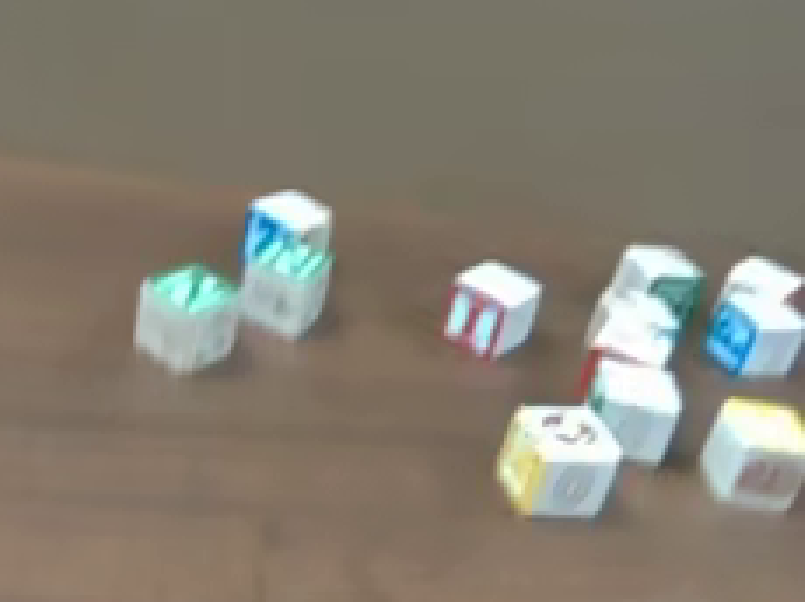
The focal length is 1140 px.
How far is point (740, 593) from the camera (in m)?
0.40
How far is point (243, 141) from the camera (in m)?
0.62
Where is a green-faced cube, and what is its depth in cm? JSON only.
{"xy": [288, 278], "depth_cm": 48.9}
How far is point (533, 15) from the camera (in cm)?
60.2
